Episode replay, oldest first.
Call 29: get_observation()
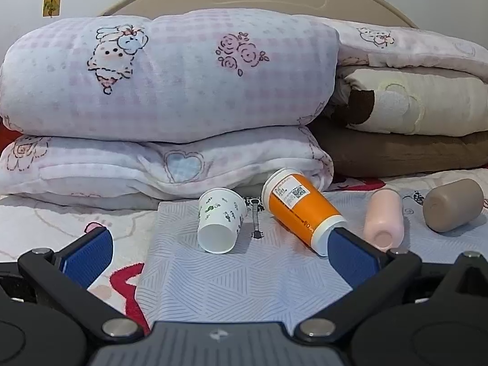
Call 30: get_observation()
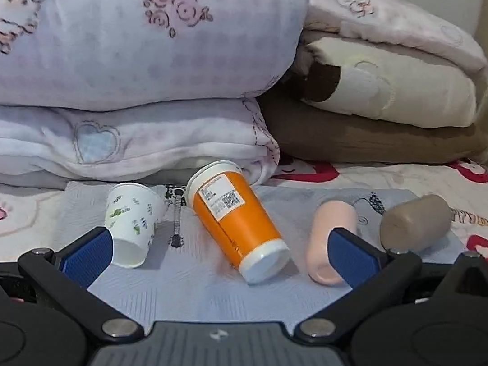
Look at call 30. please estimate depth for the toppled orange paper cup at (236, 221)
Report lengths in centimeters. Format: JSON {"result_cm": 36.0}
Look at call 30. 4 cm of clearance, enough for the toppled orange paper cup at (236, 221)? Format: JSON {"result": false}
